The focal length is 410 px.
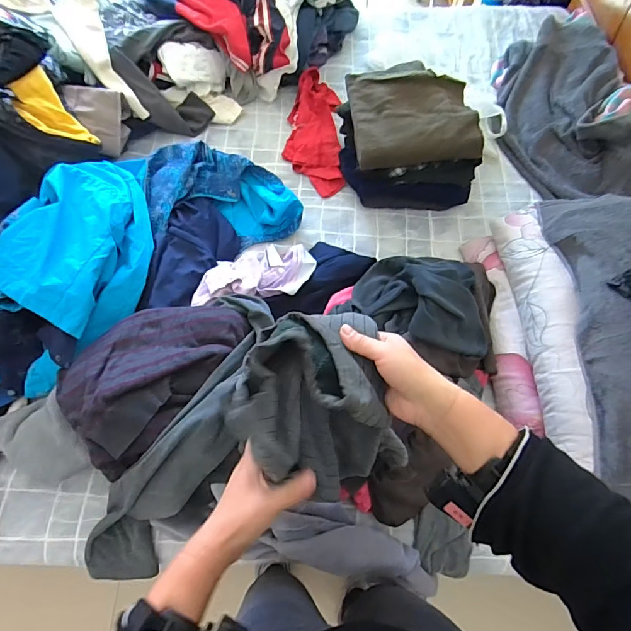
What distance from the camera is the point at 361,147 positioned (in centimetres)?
95.8

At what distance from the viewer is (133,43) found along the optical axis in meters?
1.006

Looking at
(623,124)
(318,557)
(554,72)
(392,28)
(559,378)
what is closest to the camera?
(318,557)

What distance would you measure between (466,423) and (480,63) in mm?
1392

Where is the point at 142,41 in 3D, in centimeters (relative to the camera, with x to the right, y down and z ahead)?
(-42.8, -67.5, 101.0)

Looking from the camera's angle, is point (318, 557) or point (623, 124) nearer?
point (318, 557)

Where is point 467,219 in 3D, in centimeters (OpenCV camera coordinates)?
(41.4, -26.1, 111.5)

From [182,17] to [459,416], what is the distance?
1.186 meters

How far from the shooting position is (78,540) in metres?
0.729

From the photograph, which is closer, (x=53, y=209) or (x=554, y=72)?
(x=53, y=209)

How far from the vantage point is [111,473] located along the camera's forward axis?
2.395ft

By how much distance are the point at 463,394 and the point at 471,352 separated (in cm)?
51.1

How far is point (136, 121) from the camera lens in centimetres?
103.1

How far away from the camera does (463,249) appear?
1.040 m

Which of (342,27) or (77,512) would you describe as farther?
(342,27)

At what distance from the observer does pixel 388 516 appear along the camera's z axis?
2.415 ft

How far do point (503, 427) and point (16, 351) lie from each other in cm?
82.0

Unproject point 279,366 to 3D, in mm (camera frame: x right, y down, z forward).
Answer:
(-34, 48, 389)

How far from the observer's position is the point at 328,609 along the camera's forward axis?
1074 millimetres

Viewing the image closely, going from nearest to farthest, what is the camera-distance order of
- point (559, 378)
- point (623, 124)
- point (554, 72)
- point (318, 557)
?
point (318, 557) < point (559, 378) < point (623, 124) < point (554, 72)

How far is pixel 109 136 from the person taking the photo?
98.6 cm

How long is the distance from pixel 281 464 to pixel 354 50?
1366 mm

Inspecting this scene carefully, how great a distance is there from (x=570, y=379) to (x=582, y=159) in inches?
27.84
